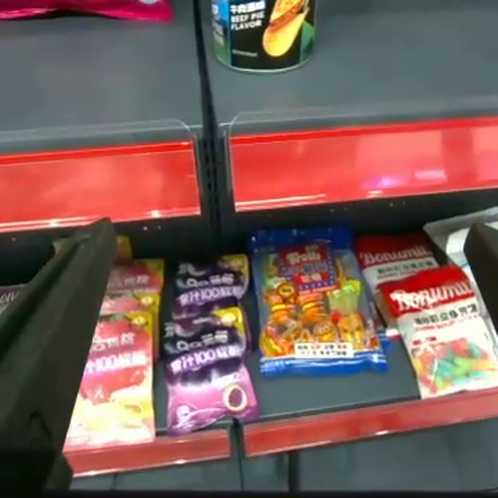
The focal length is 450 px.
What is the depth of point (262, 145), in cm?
23.1
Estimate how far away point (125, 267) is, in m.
0.684
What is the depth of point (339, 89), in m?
0.253
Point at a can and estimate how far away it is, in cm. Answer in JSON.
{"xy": [264, 28], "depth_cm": 25.8}
